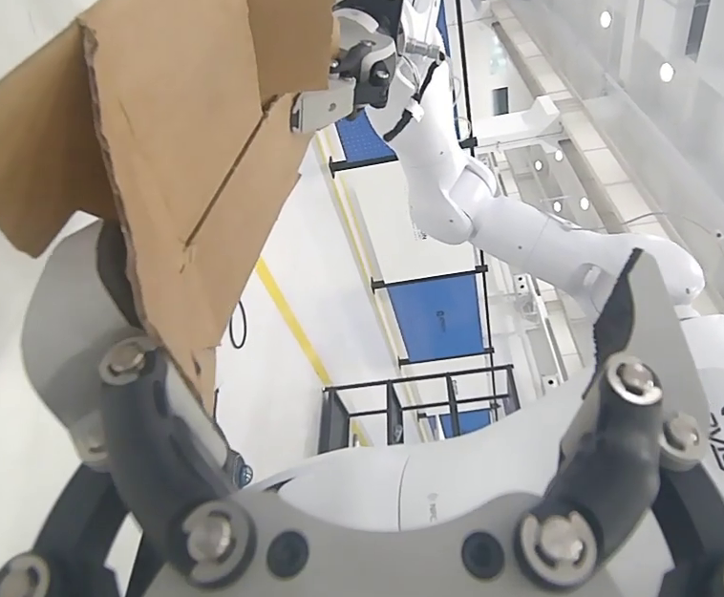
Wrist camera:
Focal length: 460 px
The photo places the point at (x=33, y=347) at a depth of 0.09 metres.
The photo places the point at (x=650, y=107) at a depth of 4.86 metres.
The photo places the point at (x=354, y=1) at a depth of 0.32 metres.
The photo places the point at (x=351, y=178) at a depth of 3.94 metres.
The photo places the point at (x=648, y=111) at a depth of 4.96 metres.
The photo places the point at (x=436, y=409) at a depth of 3.78 metres.
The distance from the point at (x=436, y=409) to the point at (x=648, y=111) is 4.36 metres.
